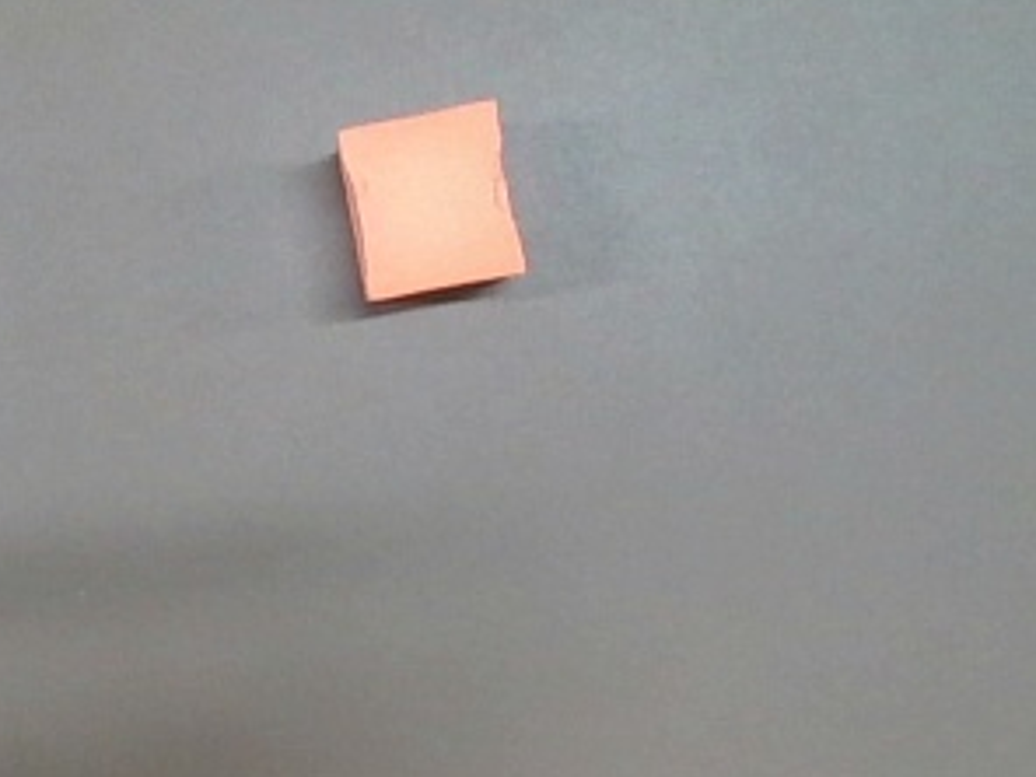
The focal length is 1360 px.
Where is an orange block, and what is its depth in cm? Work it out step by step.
Location: (425, 180)
Opposite edges: (415, 117), (446, 289)
Apparent span = sqrt((446 - 415)^2 + (289 - 117)^2) = 175 px
Actual span ≈ 6.4 cm
Depth = focal length * actual span / apparent span = 1360 * 6.4 / 175 = 49.7 cm
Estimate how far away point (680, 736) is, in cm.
58.9
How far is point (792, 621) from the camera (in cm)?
57.9
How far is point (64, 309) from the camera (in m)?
0.561
